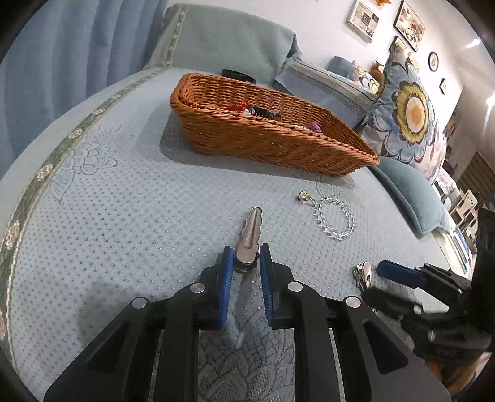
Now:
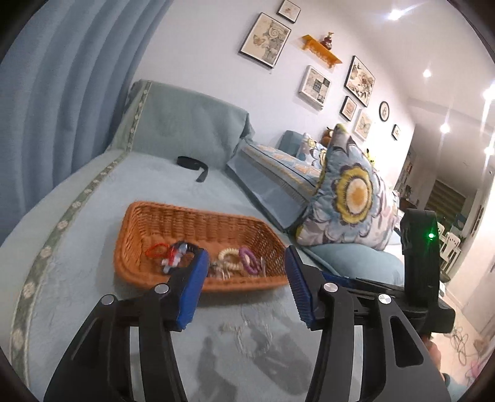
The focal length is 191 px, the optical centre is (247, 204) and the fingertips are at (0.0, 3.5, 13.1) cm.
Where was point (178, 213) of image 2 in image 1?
[240, 87]
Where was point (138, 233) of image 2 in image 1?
[194, 98]
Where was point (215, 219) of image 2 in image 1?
[279, 98]
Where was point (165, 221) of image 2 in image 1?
[224, 93]
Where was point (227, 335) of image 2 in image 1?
[305, 207]
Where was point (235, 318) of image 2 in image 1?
[310, 191]
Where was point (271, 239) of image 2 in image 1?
[340, 126]
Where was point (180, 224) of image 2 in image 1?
[242, 98]
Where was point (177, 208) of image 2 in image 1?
[238, 83]
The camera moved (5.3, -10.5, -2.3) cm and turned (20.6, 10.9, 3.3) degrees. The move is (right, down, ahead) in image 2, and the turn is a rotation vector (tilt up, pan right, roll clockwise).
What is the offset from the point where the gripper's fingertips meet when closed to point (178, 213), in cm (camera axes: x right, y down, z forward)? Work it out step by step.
Same point in image 1: (240, 87)
Lens distortion: too large to triangulate
Estimated depth ≈ 35.0 cm
Right of the camera ≈ -13.1 cm
Down from the camera ≈ 1.7 cm
Offset = (right, down, depth) − fingertips = (-13.1, 1.7, 35.0) − (0.0, 3.5, 13.1) = (-13.1, -1.8, 21.9) cm
Would closing now pinch that exact spot? no
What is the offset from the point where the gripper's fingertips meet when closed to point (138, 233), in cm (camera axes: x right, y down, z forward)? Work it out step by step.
Same point in image 1: (194, 98)
Lens distortion: too large to triangulate
Estimated depth ≈ 28.9 cm
Right of the camera ≈ -18.8 cm
Down from the camera ≈ 4.9 cm
Offset = (right, down, depth) − fingertips = (-18.8, 4.9, 28.9) − (0.0, 3.5, 13.1) = (-18.8, 1.4, 15.8) cm
Would closing now pinch that exact spot? no
